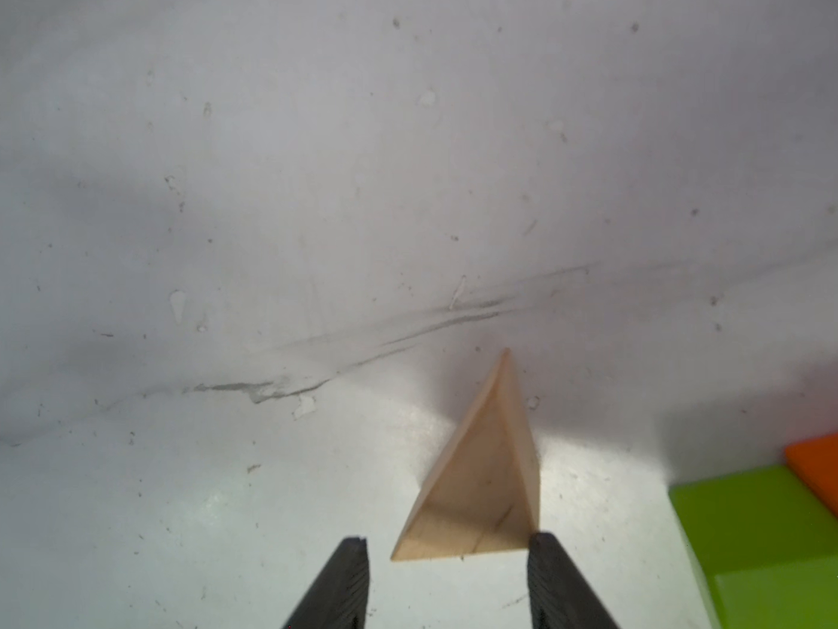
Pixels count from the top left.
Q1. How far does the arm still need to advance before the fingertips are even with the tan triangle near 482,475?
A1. 9 millimetres

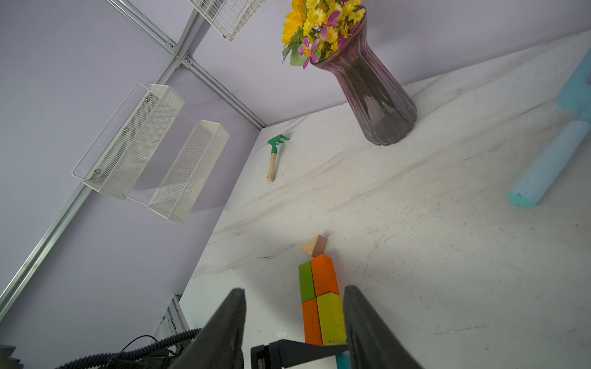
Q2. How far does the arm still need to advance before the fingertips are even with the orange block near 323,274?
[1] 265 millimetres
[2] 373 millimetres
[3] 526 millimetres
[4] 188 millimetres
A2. 4

